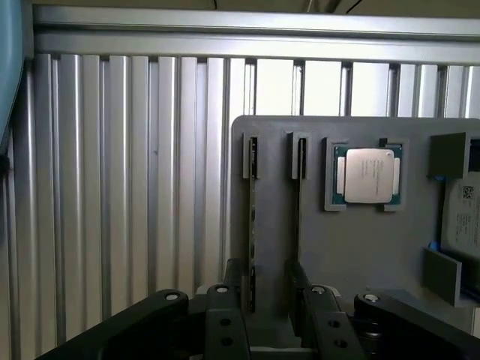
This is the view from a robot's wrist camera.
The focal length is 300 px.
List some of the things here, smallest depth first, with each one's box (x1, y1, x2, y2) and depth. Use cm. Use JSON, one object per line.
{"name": "silver CPU processor", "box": [337, 148, 400, 203], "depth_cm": 22.6}
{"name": "gray plastic tray", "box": [231, 116, 480, 332], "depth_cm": 24.4}

